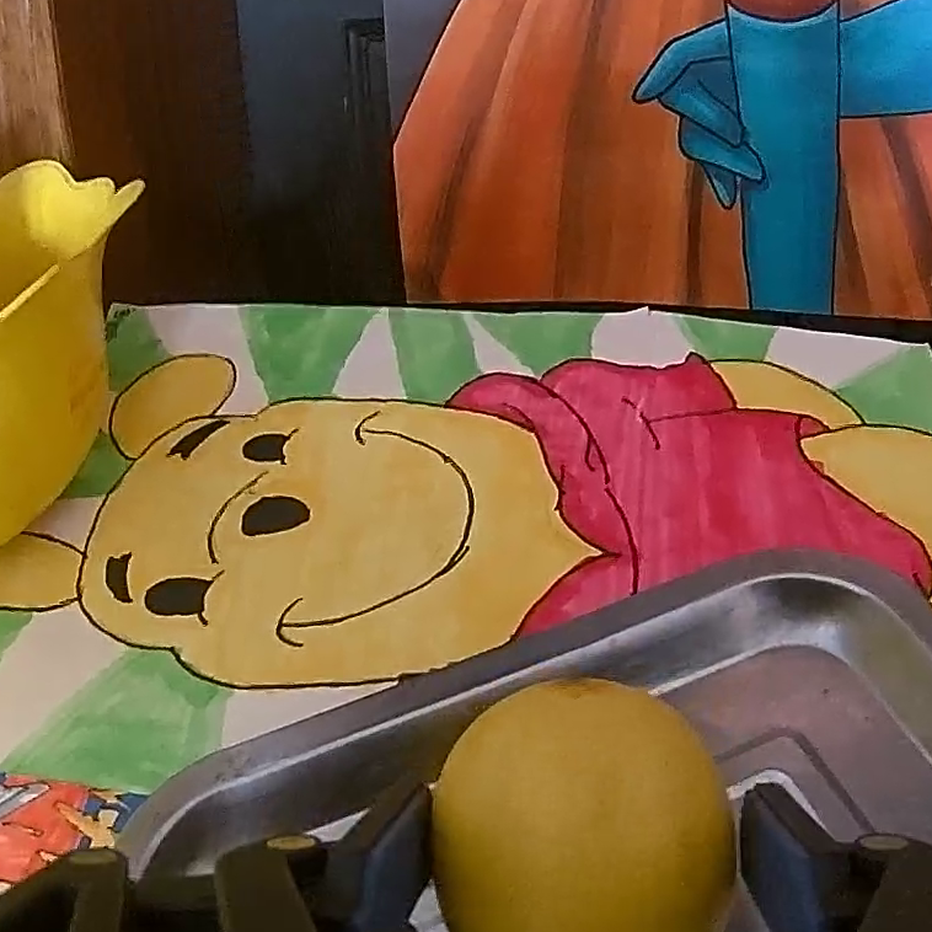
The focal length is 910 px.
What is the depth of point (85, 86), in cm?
33.1
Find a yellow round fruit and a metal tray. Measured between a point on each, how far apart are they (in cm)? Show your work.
Yellow round fruit: at (582, 830), depth ≈ 12.0 cm
Metal tray: at (814, 674), depth ≈ 21.5 cm
Offset across the image ≈ 5.7 cm
Depth offset = 21.5 − 12.0 = 9.5 cm
Straight-line distance = √(offset across the image² + depth offset²) = √(5.7² + 9.5²) = 11.1 cm
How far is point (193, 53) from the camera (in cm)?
43.5
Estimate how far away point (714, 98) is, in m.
0.522
